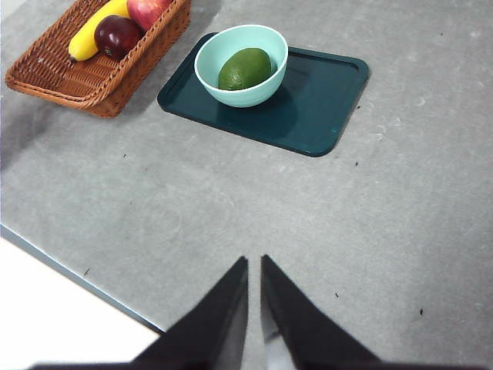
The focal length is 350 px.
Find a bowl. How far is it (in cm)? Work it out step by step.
Position in the image: (207, 76)
Endpoints: (194, 66), (286, 66)
Apparent span = 286 - 194 = 92 px
Real span ≈ 11.4 cm
Distance = focal length × real span / apparent span = 350 × 11.4 / 92 = 43.4 cm
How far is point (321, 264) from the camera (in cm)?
35.1
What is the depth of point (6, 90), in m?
0.59
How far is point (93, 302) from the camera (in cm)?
37.4
